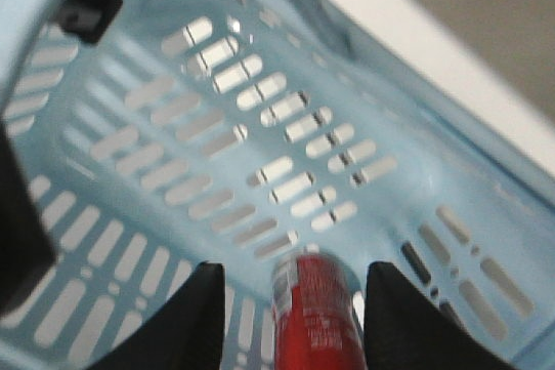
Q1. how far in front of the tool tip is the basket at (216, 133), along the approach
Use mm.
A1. Approx. 229 mm.

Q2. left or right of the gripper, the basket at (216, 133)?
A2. Left.

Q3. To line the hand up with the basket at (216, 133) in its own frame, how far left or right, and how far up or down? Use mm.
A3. 52 mm left, 29 mm down.

